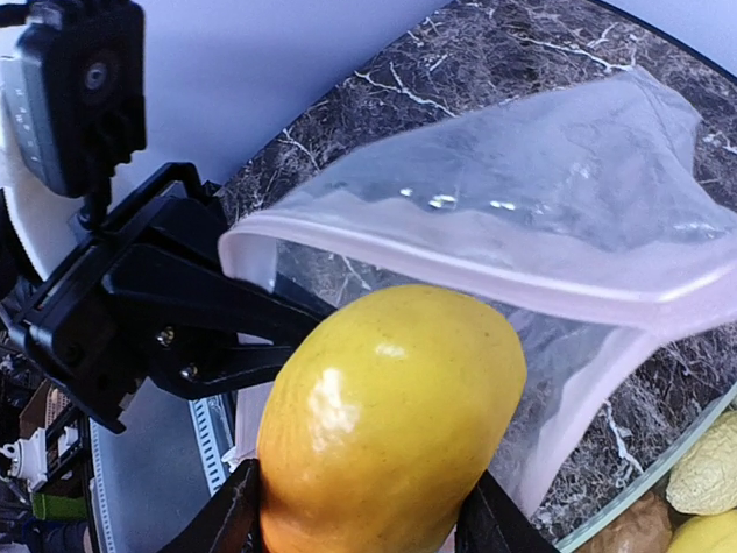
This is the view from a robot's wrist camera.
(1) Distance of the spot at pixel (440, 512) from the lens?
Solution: 7.4 centimeters
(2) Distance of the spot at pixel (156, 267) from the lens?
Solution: 10.9 centimeters
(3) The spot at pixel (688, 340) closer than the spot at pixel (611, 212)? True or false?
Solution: true
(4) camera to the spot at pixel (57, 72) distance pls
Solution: 6.2 centimeters
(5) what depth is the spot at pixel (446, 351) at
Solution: 7.3 centimeters
